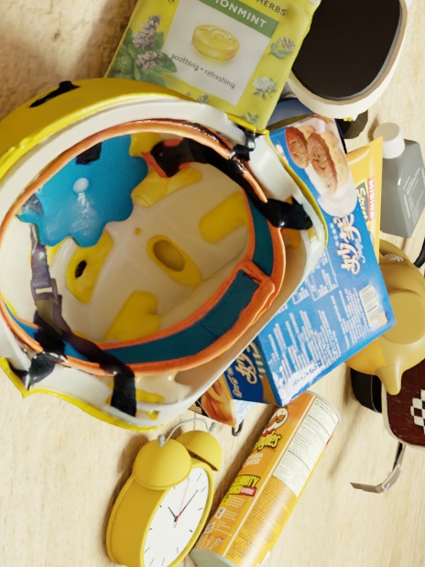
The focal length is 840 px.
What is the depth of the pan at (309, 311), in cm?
82.7
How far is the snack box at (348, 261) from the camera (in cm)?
70.7
